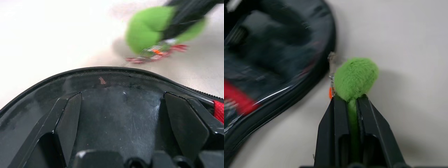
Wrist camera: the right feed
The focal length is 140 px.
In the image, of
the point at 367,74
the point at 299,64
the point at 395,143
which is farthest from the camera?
the point at 299,64

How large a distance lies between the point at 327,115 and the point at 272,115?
5.7cm

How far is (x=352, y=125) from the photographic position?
0.233ft

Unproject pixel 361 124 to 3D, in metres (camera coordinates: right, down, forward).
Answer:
(0.013, 0.019, 0.066)

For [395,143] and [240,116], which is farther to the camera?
[240,116]

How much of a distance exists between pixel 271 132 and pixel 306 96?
0.124 feet

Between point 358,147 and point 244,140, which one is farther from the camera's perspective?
point 244,140

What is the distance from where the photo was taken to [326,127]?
0.213 feet

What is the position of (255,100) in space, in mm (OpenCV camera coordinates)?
(-59, 13, 102)

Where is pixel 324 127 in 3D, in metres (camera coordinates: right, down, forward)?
(-0.005, 0.021, 0.066)

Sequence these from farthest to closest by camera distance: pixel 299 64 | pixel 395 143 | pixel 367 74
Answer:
pixel 299 64
pixel 367 74
pixel 395 143

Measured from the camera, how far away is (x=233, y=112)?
101mm

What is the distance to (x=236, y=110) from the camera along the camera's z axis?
10.1cm

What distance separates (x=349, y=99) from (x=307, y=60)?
0.182 feet

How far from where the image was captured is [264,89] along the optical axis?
0.107 meters

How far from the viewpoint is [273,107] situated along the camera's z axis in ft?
0.339

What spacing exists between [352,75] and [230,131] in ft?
0.307

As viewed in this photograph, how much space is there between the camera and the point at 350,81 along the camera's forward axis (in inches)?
3.21

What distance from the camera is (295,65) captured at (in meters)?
0.117

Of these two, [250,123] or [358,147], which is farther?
[250,123]

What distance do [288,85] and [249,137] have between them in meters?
0.052

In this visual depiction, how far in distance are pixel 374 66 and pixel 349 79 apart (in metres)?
0.021

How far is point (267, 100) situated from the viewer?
0.102m
